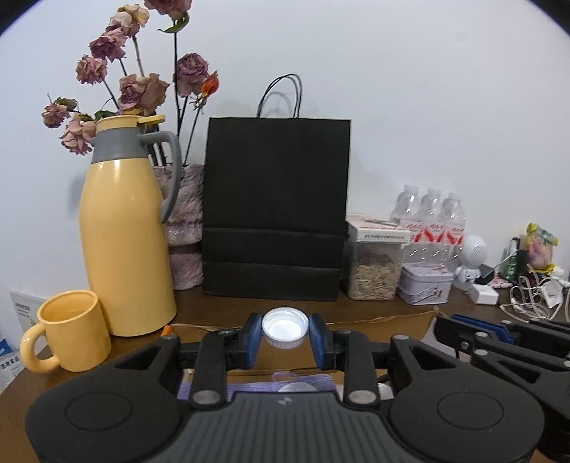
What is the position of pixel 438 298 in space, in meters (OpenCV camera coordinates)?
(0.309, 0.085, 0.469)

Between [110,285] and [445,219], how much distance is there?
25.83 inches

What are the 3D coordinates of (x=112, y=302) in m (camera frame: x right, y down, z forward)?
(-0.240, 0.062, 0.307)

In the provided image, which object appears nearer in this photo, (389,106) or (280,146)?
(280,146)

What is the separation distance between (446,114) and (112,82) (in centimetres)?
82.4

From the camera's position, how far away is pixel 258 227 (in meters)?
0.458

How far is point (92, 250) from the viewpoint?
28.9cm

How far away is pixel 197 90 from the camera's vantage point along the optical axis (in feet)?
1.083

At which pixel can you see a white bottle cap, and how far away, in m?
(285, 327), 0.136 m

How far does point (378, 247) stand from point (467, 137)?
40.8 cm

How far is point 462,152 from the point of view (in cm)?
50.7

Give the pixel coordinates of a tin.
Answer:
(424, 285)

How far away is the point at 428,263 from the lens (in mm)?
527

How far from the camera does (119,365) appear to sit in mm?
70

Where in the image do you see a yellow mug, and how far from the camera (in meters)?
[67,329], 0.223 meters

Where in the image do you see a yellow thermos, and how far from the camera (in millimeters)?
(124, 231), 298 millimeters

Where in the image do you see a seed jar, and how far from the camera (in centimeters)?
[374,263], 46.5 centimeters

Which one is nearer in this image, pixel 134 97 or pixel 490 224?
pixel 134 97

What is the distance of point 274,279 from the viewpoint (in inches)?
18.76

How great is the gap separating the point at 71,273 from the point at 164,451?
839 millimetres

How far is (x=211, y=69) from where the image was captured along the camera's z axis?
18.02 inches

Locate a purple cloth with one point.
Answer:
(302, 381)

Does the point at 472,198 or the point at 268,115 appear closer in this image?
the point at 268,115
